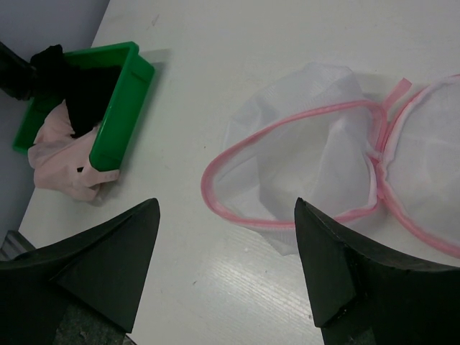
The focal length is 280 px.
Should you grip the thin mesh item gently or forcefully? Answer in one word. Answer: Gently
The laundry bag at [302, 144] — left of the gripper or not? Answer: no
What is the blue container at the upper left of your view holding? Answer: It's green, not blue; it holds dark fabric.
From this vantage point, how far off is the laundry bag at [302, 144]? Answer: 32.0 cm
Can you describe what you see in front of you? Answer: A sheer white mesh item with pink edging lies on a pale surface, partly running out of view on the right. At the upper left is a green container with dark and pale pink fabric in and around it. The two dark fingers of my gripper show at the bottom.
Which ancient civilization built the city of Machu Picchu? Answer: The Inca
